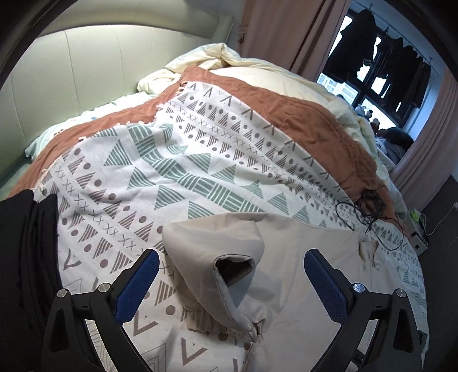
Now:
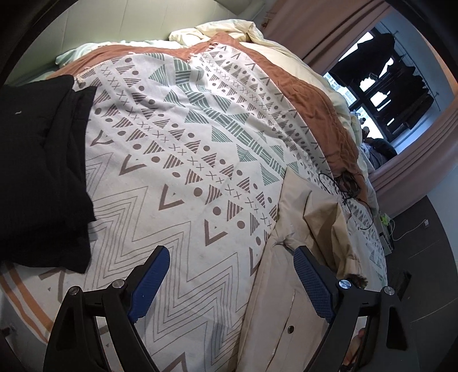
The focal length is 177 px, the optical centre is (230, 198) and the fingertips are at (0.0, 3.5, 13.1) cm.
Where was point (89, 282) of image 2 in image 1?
out of view
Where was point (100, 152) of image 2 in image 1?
[72, 279]
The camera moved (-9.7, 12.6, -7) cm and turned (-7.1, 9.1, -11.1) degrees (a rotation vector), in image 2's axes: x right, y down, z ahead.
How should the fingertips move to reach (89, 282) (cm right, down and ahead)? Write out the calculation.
Same point in image 1: out of view, so can't triangulate
Estimated depth ~ 12.6 cm
Right of the camera ~ -14.9 cm
Down from the camera ~ 8.9 cm
Offset = (right, down, depth) - fingertips = (-14.9, 8.9, 12.6) - (0.0, 3.5, 13.1) = (-14.9, 5.4, -0.5) cm
If I closed now, would that point be between the fingertips? no
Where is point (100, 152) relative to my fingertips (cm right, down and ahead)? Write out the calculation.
Same point in image 1: (72, 279)
Lens distortion: too large to triangulate
Estimated depth ~ 21.4 cm
Right of the camera ~ -20.2 cm
Down from the camera ~ -7.1 cm
Offset = (right, down, depth) - fingertips = (-20.2, -7.1, 21.4) - (0.0, 3.5, 13.1) = (-20.2, -10.6, 8.3) cm
If I closed now, would that point be between the fingertips? no
